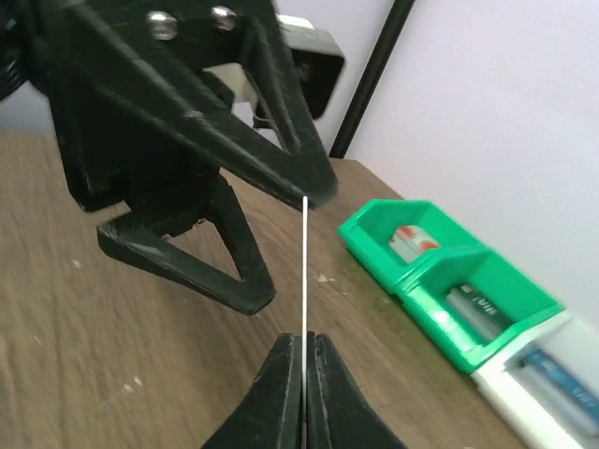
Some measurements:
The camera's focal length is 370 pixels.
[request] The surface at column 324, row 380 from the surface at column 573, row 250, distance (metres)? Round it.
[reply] 0.64
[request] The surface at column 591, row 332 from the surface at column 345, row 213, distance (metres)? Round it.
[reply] 0.37
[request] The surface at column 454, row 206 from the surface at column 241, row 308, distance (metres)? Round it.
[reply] 0.65
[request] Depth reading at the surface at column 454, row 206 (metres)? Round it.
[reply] 0.71
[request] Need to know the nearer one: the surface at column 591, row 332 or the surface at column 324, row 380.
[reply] surface at column 324, row 380
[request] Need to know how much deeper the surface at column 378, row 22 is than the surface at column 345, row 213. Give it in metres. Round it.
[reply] 0.13
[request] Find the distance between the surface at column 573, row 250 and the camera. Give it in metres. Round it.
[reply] 0.56
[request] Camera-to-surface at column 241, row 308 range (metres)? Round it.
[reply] 0.15
